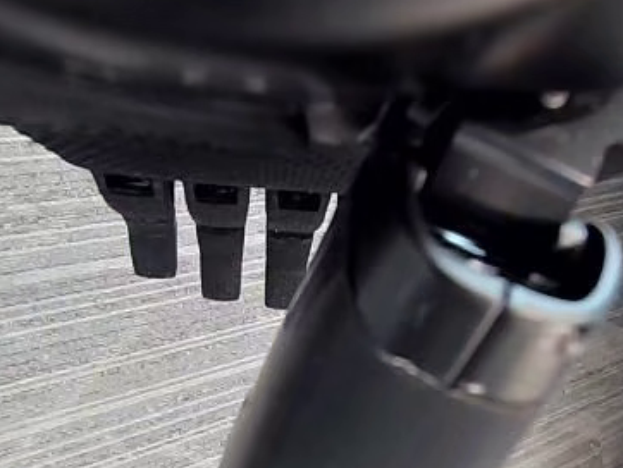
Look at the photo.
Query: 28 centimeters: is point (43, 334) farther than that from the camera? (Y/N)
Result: Y
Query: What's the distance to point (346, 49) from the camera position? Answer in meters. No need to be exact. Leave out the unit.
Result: 0.05
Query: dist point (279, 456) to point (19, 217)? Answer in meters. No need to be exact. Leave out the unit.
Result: 0.60
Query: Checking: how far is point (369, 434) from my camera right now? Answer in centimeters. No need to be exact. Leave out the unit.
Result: 6
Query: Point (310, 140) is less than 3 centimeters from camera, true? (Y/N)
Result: N
